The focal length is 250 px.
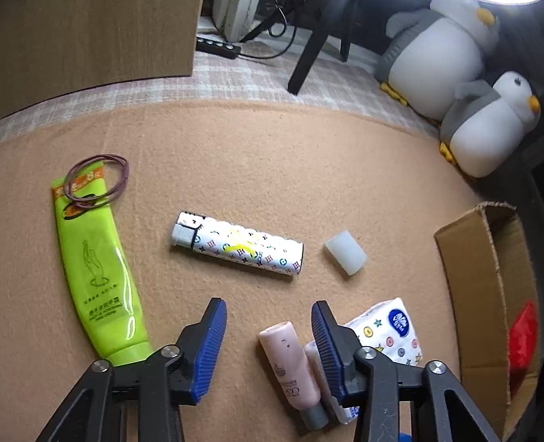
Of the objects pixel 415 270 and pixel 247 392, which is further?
pixel 415 270

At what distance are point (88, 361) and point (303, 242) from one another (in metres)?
0.164

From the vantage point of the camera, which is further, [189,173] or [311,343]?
[189,173]

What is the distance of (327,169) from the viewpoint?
0.677 feet

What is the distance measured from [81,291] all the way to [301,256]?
0.136 metres

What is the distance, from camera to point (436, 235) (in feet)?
0.703

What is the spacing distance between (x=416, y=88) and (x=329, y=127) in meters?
0.217

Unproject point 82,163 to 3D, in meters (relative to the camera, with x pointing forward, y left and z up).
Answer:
(0.141, 0.142, 0.046)

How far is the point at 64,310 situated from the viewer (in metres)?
0.104

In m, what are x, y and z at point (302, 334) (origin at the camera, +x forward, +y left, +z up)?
(0.142, -0.020, -0.071)

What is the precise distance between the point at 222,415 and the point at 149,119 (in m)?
0.226

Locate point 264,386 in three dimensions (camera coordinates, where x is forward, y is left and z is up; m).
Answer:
(0.122, 0.005, -0.097)

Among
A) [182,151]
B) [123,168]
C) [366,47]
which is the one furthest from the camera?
[366,47]

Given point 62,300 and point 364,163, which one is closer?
point 62,300

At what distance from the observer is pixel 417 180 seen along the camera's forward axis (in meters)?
0.247

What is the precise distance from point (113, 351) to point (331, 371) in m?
0.100

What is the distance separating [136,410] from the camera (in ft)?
0.308

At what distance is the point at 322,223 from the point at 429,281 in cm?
12.3

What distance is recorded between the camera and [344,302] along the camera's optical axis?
0.521ft

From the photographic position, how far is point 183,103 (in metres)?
0.196

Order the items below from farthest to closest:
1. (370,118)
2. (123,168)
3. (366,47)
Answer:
(366,47)
(370,118)
(123,168)

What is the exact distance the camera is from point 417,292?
181 mm

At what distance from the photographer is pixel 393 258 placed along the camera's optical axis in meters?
0.188
